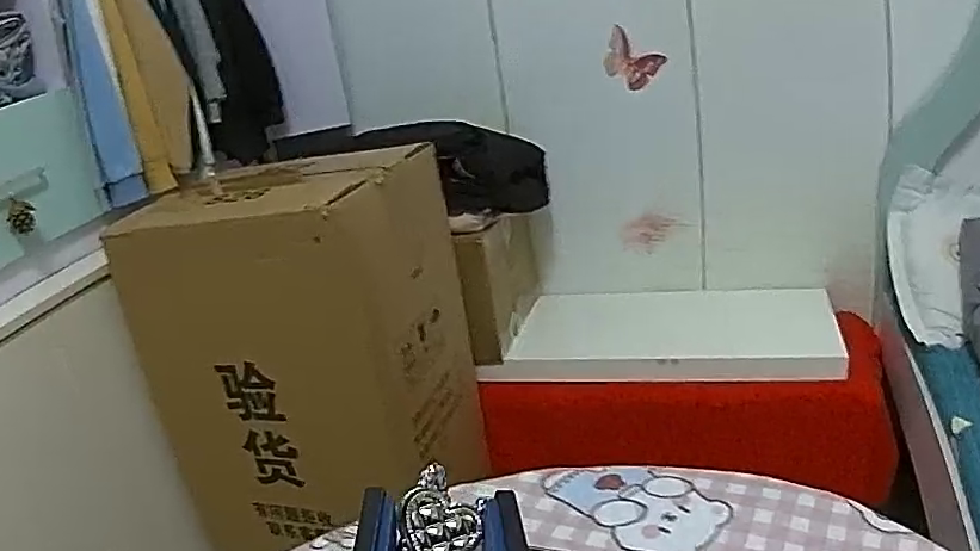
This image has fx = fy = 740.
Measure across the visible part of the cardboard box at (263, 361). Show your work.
Actual size: about 52.5 cm
Edges: (153, 398), (460, 297)
Size in pixels = sqrt((460 - 153)^2 + (398 - 297)^2) = 323 px
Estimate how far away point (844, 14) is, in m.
1.134
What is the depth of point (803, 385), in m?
1.144
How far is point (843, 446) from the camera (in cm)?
113.0
